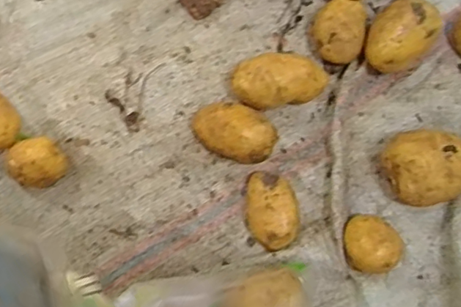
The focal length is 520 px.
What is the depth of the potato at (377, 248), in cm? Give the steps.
Edges: (342, 244), (404, 244)
Real size ≈ 5.5 cm
Size in the image = 404 - 342 = 62 px
Depth = focal length · real size / size in the image = 520 · 5.5 / 62 = 46.1 cm
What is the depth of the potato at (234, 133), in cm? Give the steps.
Edges: (193, 116), (273, 150)
Real size ≈ 8.2 cm
Size in the image = √((273 - 193)² + (150 - 116)²) = 87 px
Depth = focal length · real size / size in the image = 520 · 8.2 / 87 = 49.0 cm
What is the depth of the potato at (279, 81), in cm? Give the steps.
Edges: (230, 90), (326, 72)
Real size ≈ 9.3 cm
Size in the image = √((326 - 230)² + (90 - 72)²) = 98 px
Depth = focal length · real size / size in the image = 520 · 9.3 / 98 = 49.3 cm
